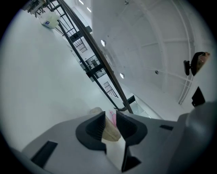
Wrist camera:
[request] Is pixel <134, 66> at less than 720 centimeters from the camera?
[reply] Yes
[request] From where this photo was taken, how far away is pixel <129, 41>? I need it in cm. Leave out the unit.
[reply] 230.0
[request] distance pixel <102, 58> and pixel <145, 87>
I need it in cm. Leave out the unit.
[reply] 341.7
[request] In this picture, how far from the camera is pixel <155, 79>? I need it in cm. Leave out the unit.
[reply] 224.6
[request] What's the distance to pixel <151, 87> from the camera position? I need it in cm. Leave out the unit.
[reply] 258.9
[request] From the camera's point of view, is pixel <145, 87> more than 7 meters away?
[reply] No
